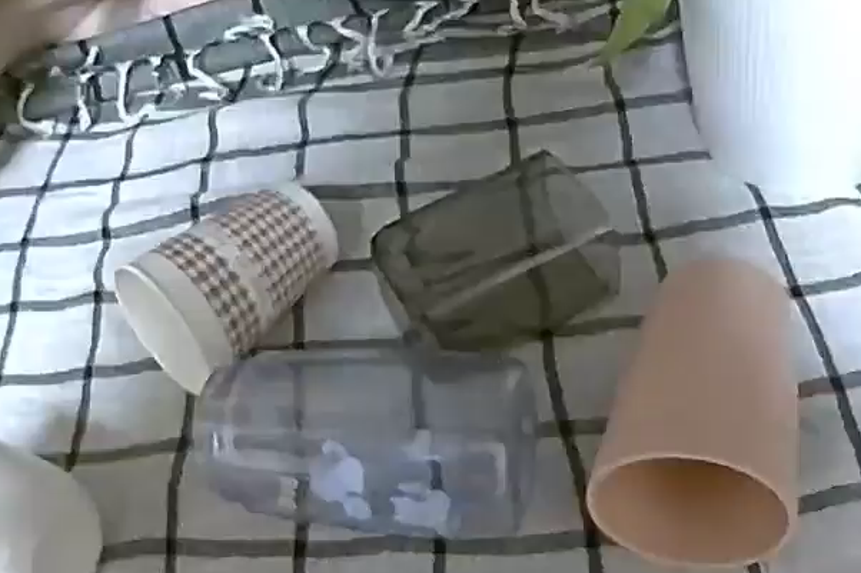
For the patterned paper cup at (212, 287) to end up at the white plant pot at (808, 42), does it shift right or left?
Options: left | right
right
Toward which side of the frame must the patterned paper cup at (212, 287) be moved to get to the pale pink cup at (697, 455)? Say left or right.
Options: right | left
right
Is the pale pink cup at (697, 455) more than 20 cm in width?
Options: No | Yes
No
Image-space vertical direction needed to move the white plant pot at (808, 42) onto the pale pink cup at (697, 455): up or down?
Options: up | down
down
